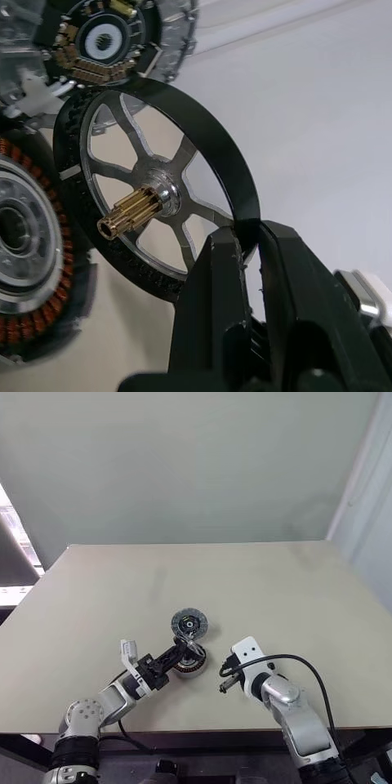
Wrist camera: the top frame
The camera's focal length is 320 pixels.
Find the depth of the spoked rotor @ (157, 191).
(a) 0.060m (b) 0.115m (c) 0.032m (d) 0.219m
(b) 0.115m
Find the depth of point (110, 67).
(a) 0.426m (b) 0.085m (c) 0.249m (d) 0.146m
(d) 0.146m
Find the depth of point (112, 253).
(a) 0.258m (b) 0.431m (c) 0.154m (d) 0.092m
(c) 0.154m
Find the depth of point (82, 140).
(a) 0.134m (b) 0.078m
(a) 0.134m
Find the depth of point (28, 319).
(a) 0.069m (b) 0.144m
(b) 0.144m
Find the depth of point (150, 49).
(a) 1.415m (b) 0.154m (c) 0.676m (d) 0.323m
(b) 0.154m
